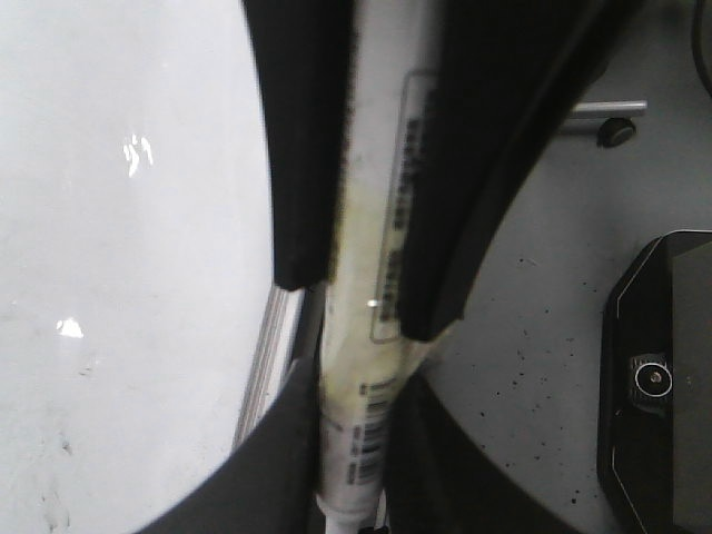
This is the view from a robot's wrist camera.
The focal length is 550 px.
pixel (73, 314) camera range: 25 cm
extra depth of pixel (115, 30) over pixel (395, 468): 19 cm
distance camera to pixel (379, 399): 9 cm
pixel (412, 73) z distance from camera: 7 cm
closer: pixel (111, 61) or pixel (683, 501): Pixel (111, 61)
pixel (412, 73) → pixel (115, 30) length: 26 cm
